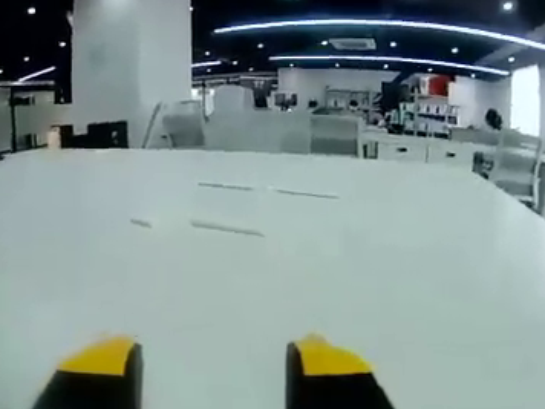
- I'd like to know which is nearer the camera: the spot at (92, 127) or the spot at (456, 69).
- The spot at (92, 127).
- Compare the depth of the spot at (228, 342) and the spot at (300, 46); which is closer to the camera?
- The spot at (228, 342).
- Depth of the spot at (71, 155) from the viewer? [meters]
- About 1.21 m.
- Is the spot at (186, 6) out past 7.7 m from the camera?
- No.
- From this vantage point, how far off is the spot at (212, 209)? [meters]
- About 0.52 m.
